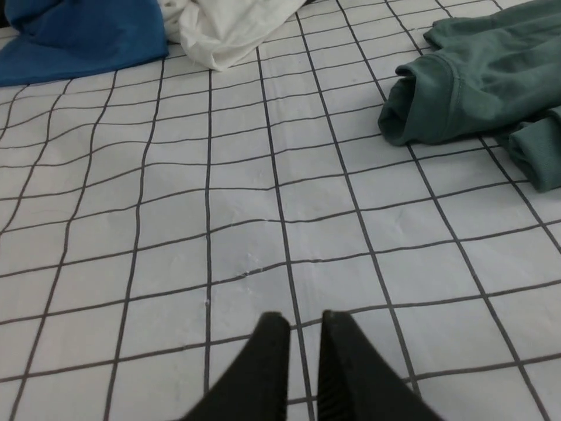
1. Estimate how far the bench seen at column 245, row 234 lies from the spot at pixel column 135, row 386 in the physical scene. (in cm)
10.8
2. What's the range from the camera to the bench seen at column 245, row 234? (in cm)
32.3
3. Compare the spot at pixel column 377, row 64 with the spot at pixel column 547, row 297: which one is closer to the camera?
spot at pixel column 547, row 297
4. What is the distance between the camera and the spot at pixel column 206, row 126? (in cm)
43.1
5. Tell me which of the spot at pixel column 135, row 386 and the spot at pixel column 367, row 212 is more distant from the lens.
spot at pixel column 367, row 212
6. please estimate depth for the spot at pixel column 196, row 144
(in cm)
41.3
